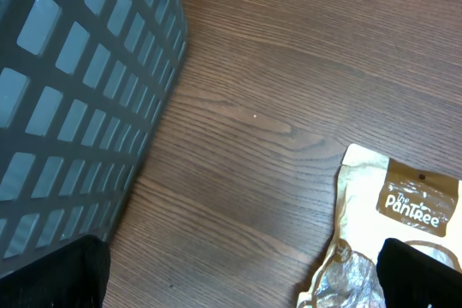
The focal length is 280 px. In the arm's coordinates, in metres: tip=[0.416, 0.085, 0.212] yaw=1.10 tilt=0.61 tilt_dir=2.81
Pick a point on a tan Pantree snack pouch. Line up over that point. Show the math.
Tan Pantree snack pouch: at (405, 204)
Where the gripper would land: (255, 213)
Offset right in the image: about 0.149 m
Offset up in the image: about 0.013 m
Image right, in the arm's axes = (cos(yaw), sin(yaw)) = (cos(1.10), sin(1.10)) = (0.454, 0.891)
Image up, in the arm's axes = (-sin(yaw), cos(yaw)) = (-0.891, 0.454)
Move = offset right * image right + offset up * image up = 0.149 * (0.454, 0.891) + 0.013 * (-0.891, 0.454) = (0.056, 0.139) m
Target = tip + move = (0.416, 0.085) + (0.056, 0.139) = (0.472, 0.224) m
Distance to move = sqrt(0.056^2 + 0.139^2) = 0.150 m
Already lined up (within 0.02 m)? 0.150 >= 0.02, so no
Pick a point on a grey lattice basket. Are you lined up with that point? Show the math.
Grey lattice basket: at (72, 61)
Where the gripper would land: (255, 213)
Offset right in the image: about -0.093 m
Offset up in the image: about 0.091 m
Image right, in the arm's axes = (cos(yaw), sin(yaw)) = (cos(1.10), sin(1.10)) = (0.454, 0.891)
Image up, in the arm's axes = (-sin(yaw), cos(yaw)) = (-0.891, 0.454)
Move = offset right * image right + offset up * image up = -0.093 * (0.454, 0.891) + 0.091 * (-0.891, 0.454) = (-0.123, -0.042) m
Target = tip + move = (0.416, 0.085) + (-0.123, -0.042) = (0.293, 0.043) m
Distance to move = sqrt((-0.123)^2 + (-0.042)^2) = 0.130 m
Lined up (within 0.02 m)? 0.130 >= 0.02, so no
